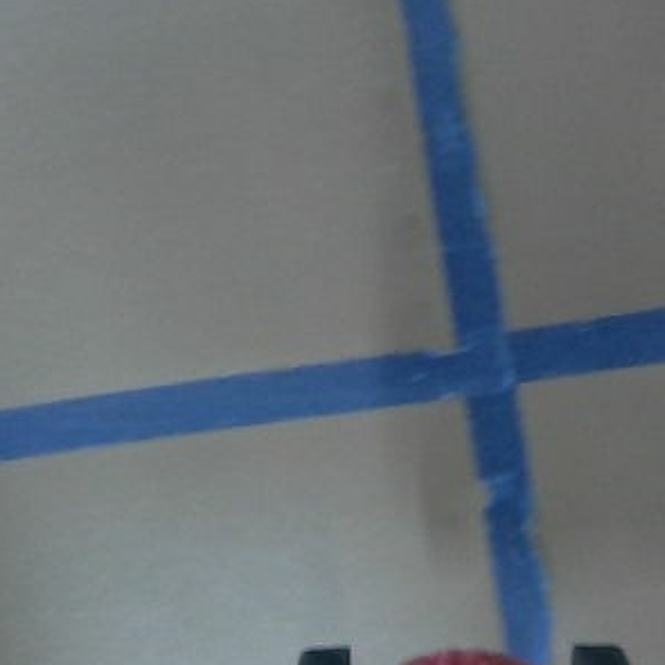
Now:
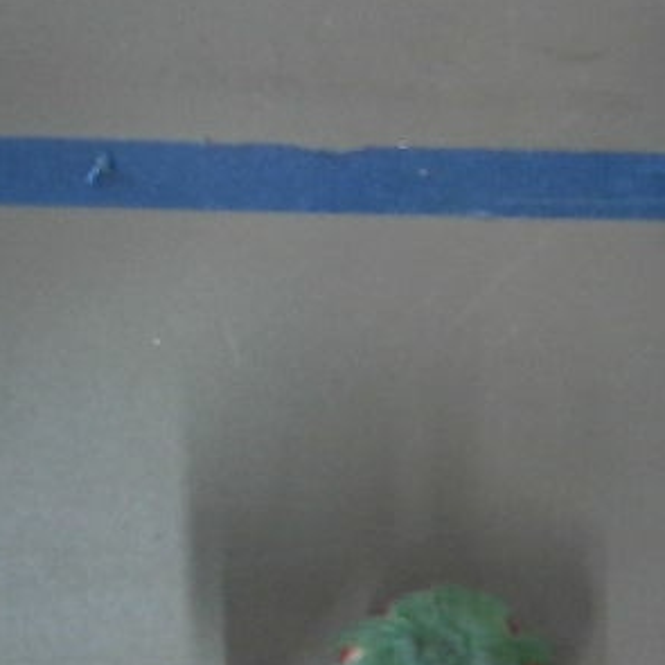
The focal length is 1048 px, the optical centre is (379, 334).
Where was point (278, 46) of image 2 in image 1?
out of view
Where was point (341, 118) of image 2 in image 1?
out of view
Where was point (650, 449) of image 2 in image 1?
out of view
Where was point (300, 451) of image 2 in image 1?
out of view
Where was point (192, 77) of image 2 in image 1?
out of view
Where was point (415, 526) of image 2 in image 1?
out of view
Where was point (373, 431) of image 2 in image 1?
out of view
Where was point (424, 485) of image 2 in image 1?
out of view
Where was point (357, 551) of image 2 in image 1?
out of view
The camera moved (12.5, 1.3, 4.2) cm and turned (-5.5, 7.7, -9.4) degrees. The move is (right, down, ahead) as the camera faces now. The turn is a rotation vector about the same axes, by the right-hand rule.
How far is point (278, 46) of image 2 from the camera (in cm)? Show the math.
Match in image 1: out of view, so can't triangulate
Estimated depth ~ 15.1 cm
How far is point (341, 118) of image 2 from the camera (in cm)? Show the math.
Match in image 1: out of view, so can't triangulate
Estimated depth ~ 15.2 cm
